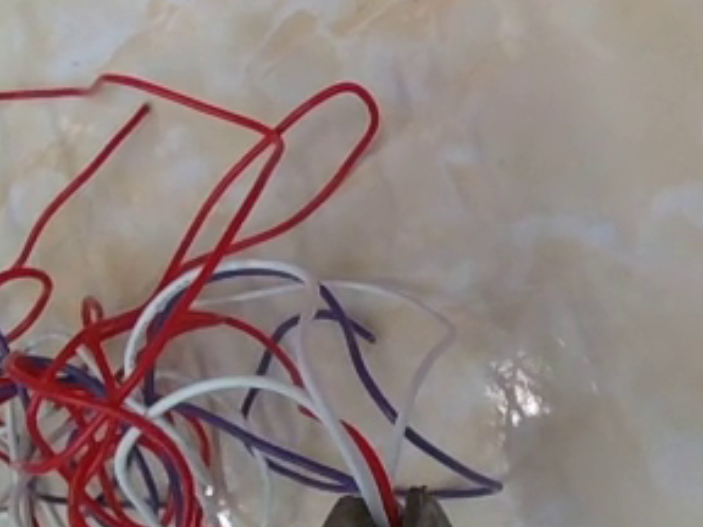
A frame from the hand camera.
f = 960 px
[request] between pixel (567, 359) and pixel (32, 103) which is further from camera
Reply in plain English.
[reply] Probably pixel (32, 103).
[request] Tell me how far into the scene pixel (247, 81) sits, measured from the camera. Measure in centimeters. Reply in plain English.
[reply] Roughly 23.0 cm.
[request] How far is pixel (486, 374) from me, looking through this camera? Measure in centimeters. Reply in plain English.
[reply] Close to 20.5 cm.
